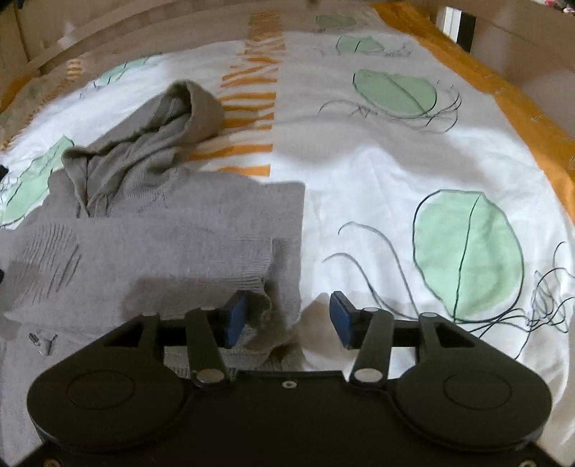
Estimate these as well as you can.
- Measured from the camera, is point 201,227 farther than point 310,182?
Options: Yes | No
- No
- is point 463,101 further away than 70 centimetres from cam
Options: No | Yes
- No
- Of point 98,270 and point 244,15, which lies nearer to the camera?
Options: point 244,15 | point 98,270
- point 98,270
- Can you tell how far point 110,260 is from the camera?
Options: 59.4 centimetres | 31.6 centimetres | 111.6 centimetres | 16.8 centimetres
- 16.8 centimetres
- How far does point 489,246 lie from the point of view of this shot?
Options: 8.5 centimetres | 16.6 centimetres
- 16.6 centimetres
